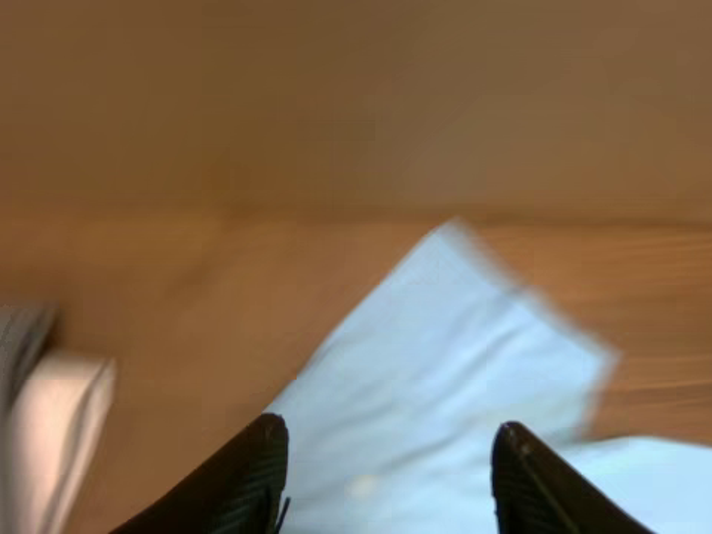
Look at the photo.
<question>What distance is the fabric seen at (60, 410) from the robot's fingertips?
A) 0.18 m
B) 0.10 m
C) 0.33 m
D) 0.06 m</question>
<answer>C) 0.33 m</answer>
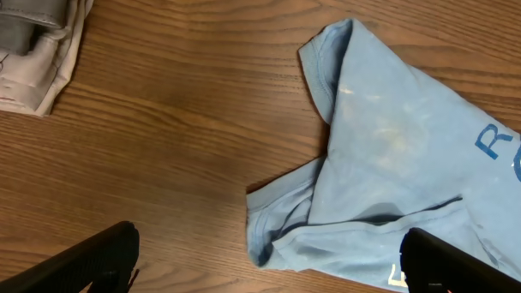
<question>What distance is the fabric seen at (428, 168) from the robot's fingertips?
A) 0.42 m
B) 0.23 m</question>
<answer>B) 0.23 m</answer>
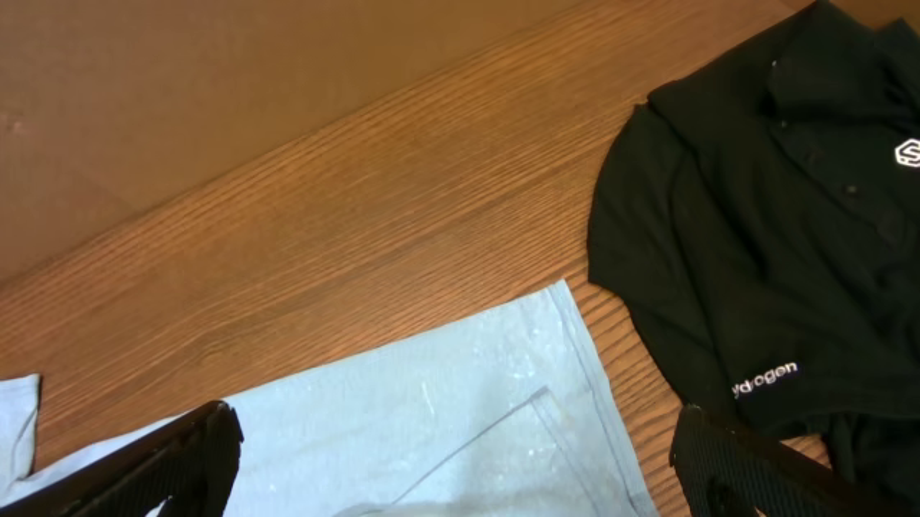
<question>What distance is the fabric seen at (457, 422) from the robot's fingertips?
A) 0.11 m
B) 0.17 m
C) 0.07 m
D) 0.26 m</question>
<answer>D) 0.26 m</answer>
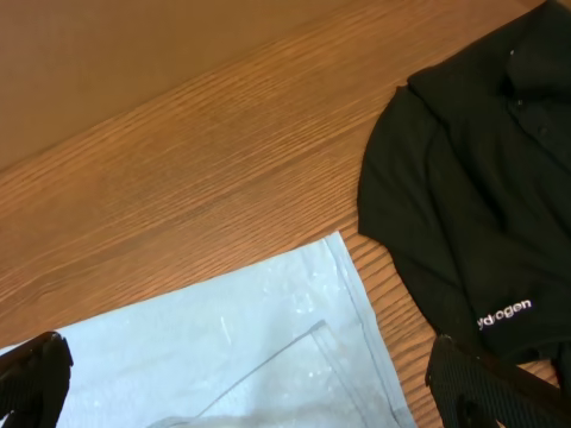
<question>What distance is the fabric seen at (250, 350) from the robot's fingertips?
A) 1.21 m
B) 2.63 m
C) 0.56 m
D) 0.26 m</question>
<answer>D) 0.26 m</answer>
